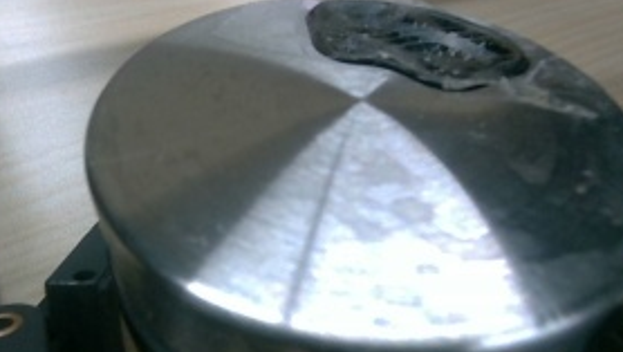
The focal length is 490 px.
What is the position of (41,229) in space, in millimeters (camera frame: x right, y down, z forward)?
(-87, 17, 149)

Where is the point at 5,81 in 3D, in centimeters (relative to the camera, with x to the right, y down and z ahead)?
(-13.8, -4.3, 20.9)

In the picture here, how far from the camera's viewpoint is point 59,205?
15.7cm

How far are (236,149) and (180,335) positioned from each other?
0.090ft

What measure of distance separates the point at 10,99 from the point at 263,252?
0.629ft

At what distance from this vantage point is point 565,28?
0.305m

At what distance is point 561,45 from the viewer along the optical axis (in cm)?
28.6

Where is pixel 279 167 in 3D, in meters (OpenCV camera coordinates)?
(-0.005, -0.001, 0.070)

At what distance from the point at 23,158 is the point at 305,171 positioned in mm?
149

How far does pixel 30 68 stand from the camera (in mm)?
219

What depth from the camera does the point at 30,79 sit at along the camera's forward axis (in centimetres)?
21.3

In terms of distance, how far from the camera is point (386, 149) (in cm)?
7.4

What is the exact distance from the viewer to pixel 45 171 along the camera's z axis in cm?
16.9

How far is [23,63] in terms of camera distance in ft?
0.729

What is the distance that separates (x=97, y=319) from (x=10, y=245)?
0.088m

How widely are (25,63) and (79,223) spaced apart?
11.6cm

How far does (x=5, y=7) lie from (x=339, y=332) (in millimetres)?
298

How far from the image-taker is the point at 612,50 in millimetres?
286
